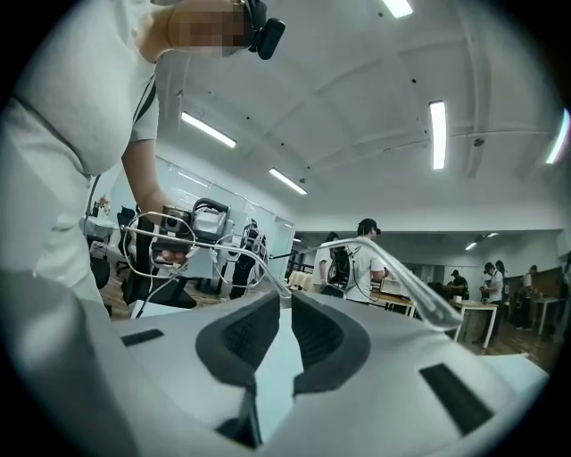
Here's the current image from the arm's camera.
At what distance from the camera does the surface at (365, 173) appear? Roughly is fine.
3.38 m, roughly.
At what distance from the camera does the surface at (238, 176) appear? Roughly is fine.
4.24 m, roughly.
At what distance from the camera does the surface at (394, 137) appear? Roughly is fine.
2.10 m, roughly.
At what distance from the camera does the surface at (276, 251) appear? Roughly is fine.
5.21 m, roughly.
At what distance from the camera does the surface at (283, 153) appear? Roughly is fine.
3.64 m, roughly.
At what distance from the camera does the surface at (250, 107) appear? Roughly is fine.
2.42 m, roughly.
